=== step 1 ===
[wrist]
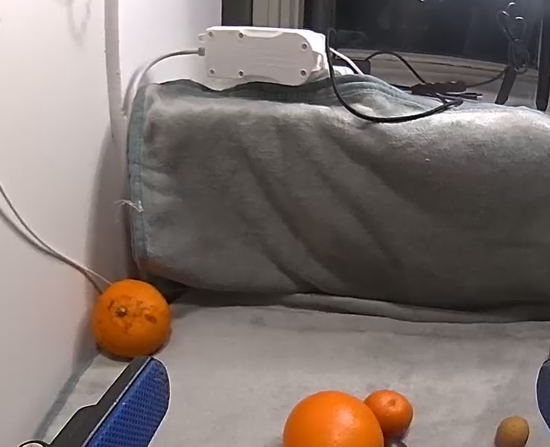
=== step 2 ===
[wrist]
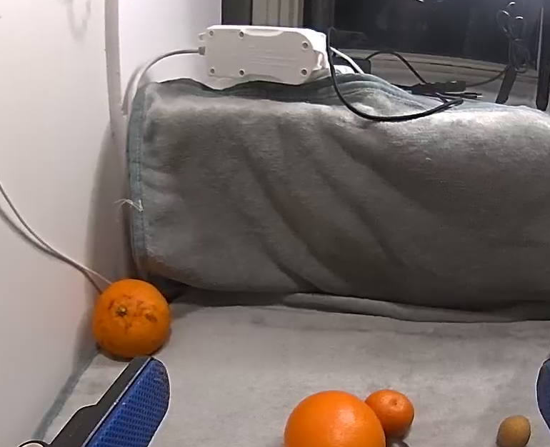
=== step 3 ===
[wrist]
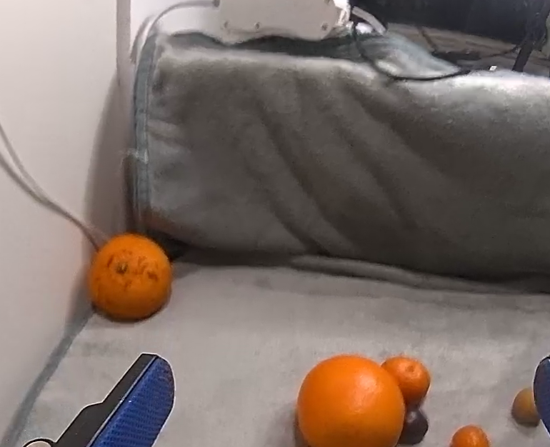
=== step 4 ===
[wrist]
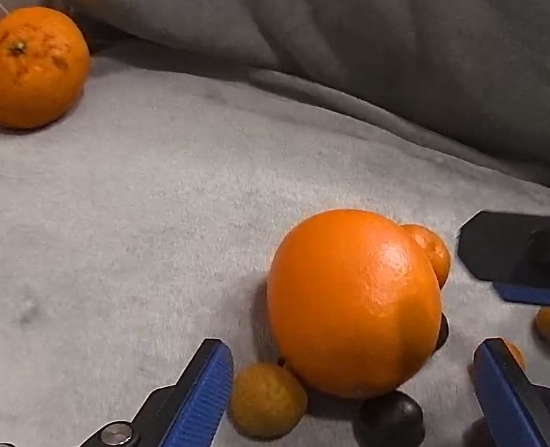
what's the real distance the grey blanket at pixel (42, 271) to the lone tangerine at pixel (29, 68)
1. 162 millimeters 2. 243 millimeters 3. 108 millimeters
3
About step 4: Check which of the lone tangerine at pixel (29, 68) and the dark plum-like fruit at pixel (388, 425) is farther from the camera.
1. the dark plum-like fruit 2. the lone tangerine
2
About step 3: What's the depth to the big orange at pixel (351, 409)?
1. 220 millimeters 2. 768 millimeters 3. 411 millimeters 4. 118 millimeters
1
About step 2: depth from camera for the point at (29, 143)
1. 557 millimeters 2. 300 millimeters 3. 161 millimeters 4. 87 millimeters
2
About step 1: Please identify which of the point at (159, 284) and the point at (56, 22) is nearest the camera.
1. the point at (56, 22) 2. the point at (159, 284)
1
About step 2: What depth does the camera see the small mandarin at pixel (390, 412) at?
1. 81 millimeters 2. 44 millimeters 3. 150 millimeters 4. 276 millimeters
4
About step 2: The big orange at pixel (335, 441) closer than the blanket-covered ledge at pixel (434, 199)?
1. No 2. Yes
2
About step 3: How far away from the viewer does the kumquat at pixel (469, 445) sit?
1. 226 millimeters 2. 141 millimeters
1
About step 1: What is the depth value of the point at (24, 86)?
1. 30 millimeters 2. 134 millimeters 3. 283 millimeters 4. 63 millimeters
3
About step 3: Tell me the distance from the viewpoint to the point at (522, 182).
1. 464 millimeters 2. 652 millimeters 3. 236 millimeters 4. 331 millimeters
4
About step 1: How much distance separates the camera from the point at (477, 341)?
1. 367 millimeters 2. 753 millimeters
1
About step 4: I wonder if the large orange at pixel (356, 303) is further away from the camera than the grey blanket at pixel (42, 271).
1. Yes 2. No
2
